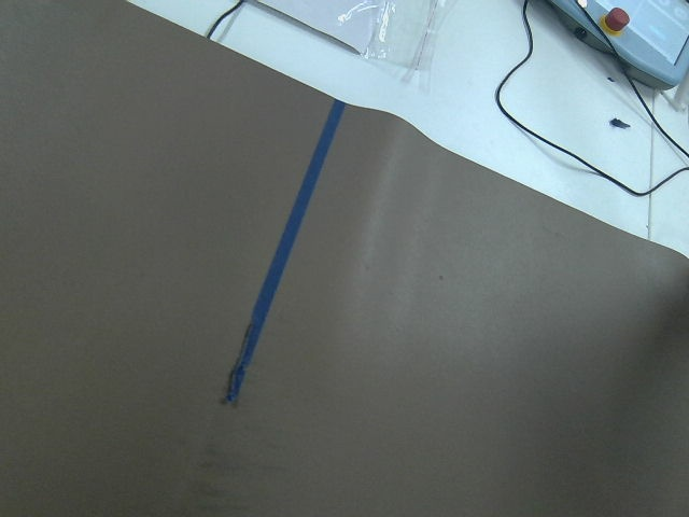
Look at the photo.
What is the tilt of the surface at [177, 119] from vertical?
90°.
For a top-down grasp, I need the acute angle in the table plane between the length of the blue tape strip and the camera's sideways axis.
73°.
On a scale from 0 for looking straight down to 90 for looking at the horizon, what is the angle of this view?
26°.
